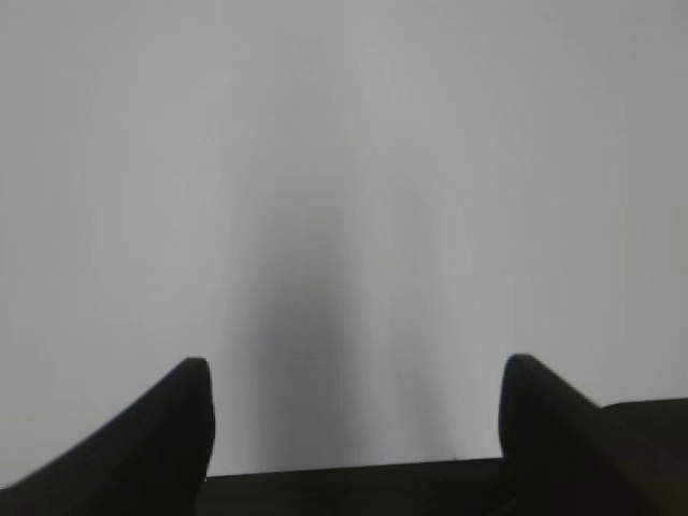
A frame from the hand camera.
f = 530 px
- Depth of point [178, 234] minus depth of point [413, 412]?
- By about 57 millimeters.
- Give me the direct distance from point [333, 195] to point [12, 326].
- Just about 225 millimeters.
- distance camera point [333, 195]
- Approximately 359 millimeters.
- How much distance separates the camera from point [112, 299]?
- Point [112, 299] sits about 345 millimeters away.
